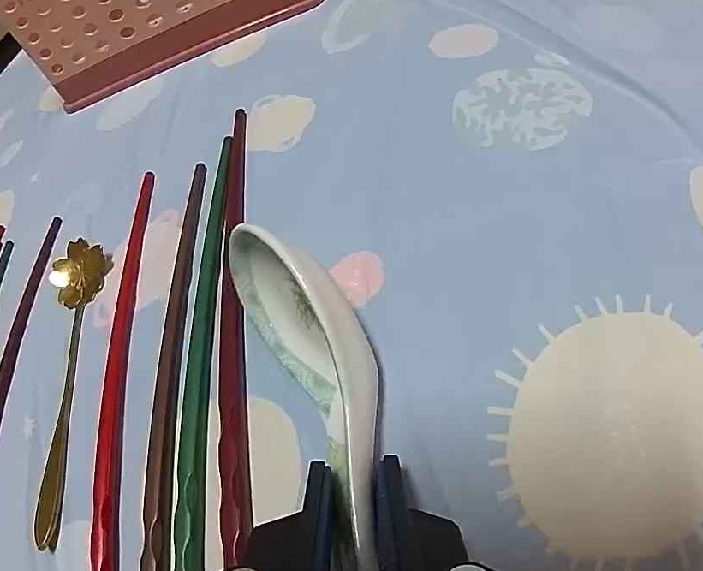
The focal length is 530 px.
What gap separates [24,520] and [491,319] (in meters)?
0.16

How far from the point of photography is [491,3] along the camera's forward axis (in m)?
0.23

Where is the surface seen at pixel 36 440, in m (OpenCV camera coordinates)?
(-0.113, 0.052, 0.160)

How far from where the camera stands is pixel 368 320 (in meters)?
0.15

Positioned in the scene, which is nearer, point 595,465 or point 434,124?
point 595,465

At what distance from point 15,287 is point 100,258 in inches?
2.50

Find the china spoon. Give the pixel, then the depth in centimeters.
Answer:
(310, 321), 14.3 centimeters

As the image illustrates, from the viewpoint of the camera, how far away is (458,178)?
0.17 metres

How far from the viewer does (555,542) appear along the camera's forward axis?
0.327ft

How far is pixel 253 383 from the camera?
0.15m

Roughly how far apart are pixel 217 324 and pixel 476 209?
3.42 inches

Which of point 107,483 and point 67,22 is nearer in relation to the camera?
point 107,483

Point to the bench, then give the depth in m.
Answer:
(609, 158), 0.154 m

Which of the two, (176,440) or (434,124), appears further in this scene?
(434,124)

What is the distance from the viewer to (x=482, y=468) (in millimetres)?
114

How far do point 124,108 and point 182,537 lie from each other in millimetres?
242

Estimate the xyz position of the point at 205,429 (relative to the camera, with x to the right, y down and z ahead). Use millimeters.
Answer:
(-41, 40, 142)

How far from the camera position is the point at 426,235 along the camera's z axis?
15.7cm

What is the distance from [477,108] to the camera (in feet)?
0.60
